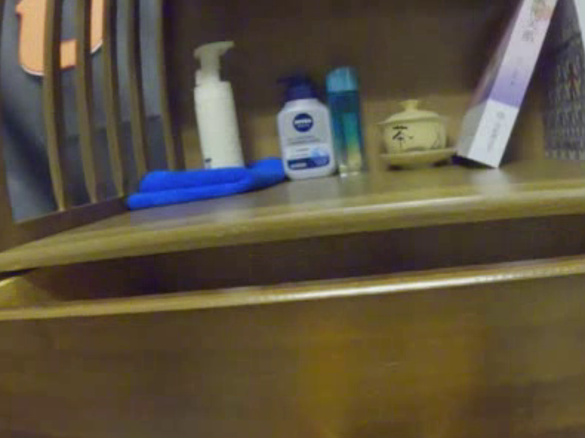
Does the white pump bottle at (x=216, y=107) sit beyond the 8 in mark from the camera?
Yes.
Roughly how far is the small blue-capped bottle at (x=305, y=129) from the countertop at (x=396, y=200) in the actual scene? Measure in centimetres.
Around 31.3 cm.
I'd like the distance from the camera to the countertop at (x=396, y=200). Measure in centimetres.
23.8 cm or so.
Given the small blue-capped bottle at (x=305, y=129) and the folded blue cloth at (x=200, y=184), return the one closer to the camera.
The folded blue cloth, by the look of it.
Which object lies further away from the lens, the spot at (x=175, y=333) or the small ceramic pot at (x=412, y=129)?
The small ceramic pot at (x=412, y=129) is the more distant one.
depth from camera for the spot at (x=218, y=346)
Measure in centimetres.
Roughly 13.5 cm.
